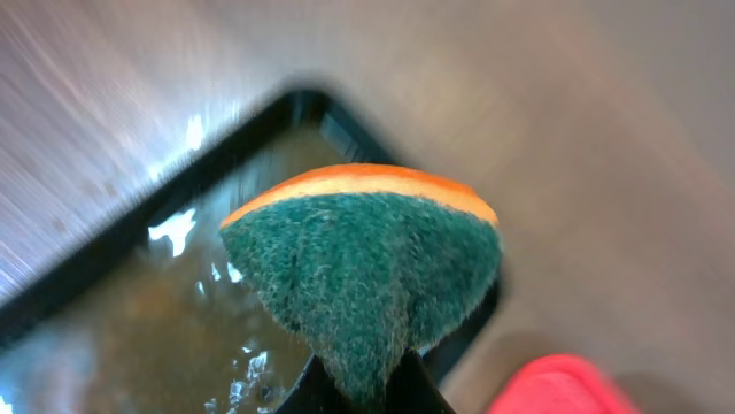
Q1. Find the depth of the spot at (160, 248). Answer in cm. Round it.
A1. 22 cm

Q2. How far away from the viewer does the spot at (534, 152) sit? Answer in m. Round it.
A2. 0.30 m

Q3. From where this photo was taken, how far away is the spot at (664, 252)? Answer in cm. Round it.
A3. 32 cm

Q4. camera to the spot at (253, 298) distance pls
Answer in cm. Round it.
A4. 23 cm

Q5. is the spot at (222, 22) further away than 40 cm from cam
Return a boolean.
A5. false

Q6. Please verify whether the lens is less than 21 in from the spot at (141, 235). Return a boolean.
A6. true

